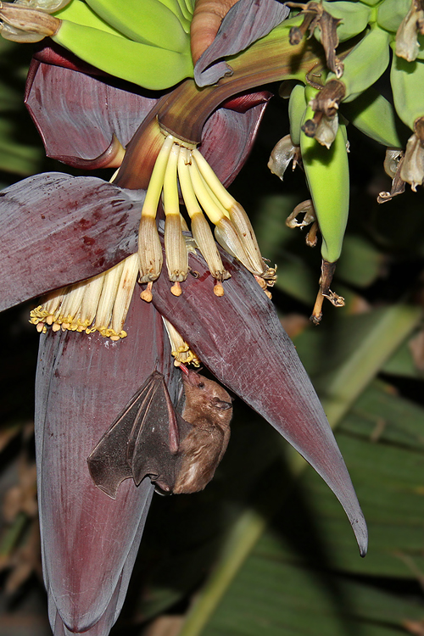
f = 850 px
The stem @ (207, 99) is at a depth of 41.6 centimetres.
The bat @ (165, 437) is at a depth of 44.5 centimetres.
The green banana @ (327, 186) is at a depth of 40.4 centimetres.
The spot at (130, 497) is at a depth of 44.6 centimetres.
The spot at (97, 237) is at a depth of 39.4 centimetres.
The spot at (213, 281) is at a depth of 40.4 centimetres.
